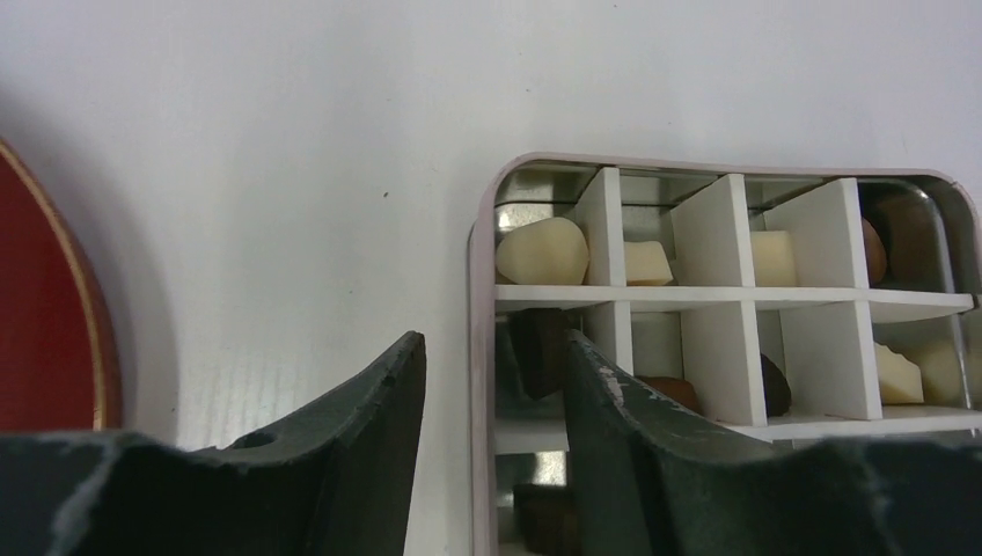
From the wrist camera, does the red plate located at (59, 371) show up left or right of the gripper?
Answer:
Left
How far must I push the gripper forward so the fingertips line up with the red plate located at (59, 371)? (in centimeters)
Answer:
0.8 cm
